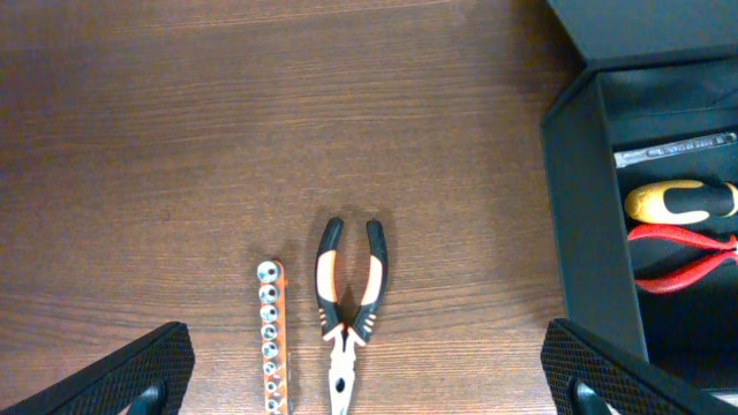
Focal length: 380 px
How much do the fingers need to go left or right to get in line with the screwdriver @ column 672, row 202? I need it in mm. 205 right
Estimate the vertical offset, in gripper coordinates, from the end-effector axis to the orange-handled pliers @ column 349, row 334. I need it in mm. 129 down
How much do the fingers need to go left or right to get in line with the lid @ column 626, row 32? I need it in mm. 160 right
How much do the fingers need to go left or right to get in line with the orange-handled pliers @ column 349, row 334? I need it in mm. 13 left
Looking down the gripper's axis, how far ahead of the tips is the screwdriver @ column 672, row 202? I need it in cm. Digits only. 15.6
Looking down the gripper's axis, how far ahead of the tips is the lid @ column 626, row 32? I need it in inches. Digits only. 7.2
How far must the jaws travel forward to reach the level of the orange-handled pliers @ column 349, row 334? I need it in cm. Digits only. 13.2
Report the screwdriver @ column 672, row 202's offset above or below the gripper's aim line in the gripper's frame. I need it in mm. 34 down
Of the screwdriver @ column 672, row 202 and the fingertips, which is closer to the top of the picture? the screwdriver @ column 672, row 202
